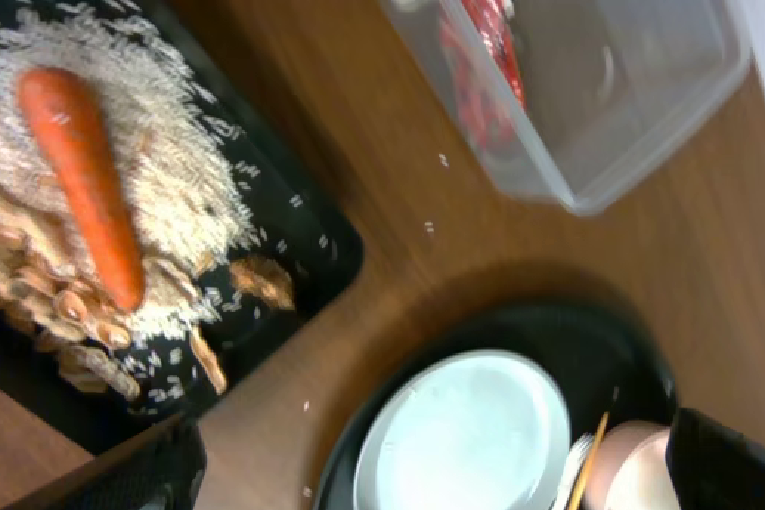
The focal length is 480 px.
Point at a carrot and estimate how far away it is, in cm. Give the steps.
Location: (59, 105)
Edges: (43, 69), (144, 287)
Apparent span = √((144 − 43)² + (287 − 69)²) = 240 px
Physical span ≈ 11.8 cm
Distance = focal length × physical span ÷ apparent span = 480 × 11.8 ÷ 240 = 23.6 cm
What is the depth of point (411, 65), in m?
0.333
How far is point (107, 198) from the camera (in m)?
0.255
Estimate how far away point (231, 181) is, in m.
0.293
